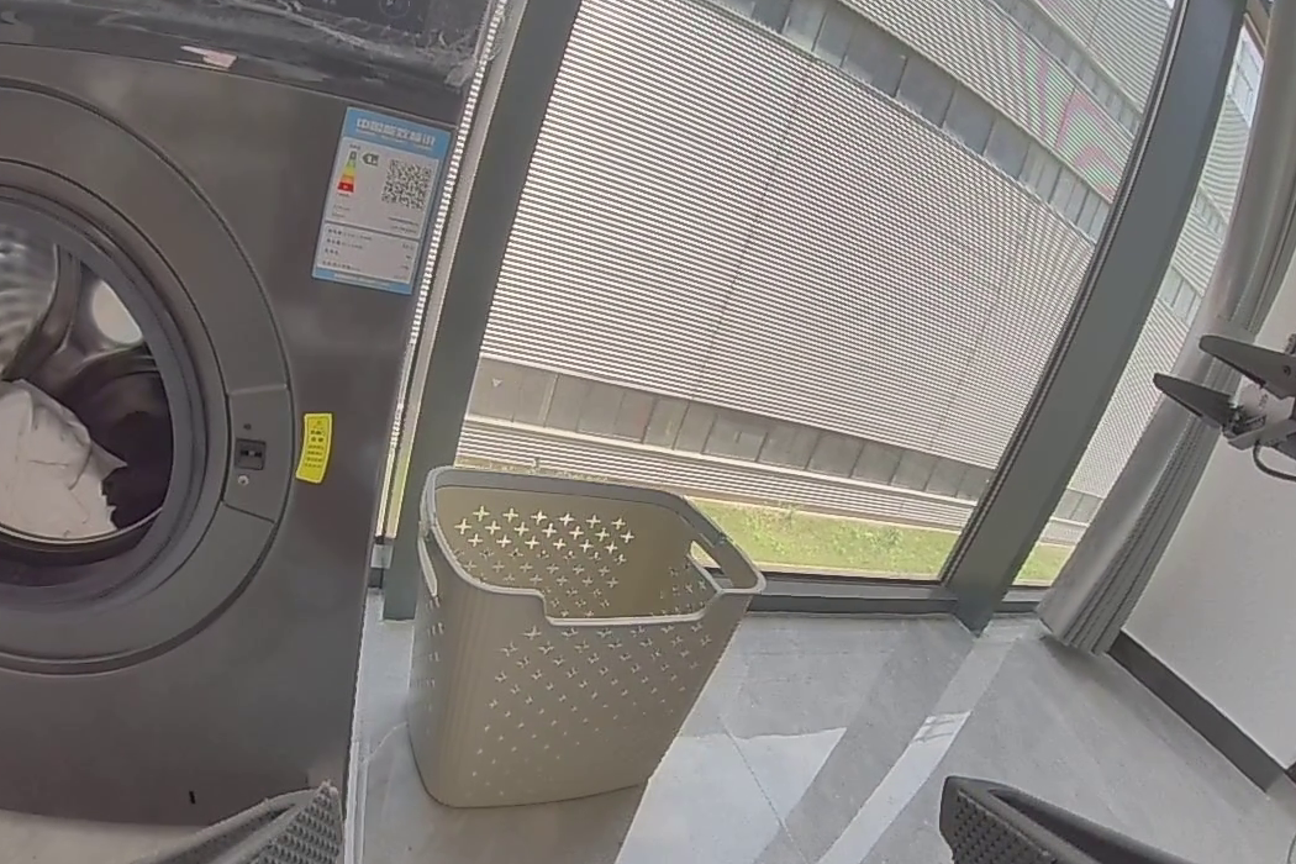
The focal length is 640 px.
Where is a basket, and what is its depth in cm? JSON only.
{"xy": [559, 633], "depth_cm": 63.0}
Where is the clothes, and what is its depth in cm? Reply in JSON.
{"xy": [38, 459], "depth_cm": 49.4}
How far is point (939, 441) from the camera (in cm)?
145.3
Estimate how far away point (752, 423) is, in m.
1.244
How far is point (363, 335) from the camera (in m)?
0.416
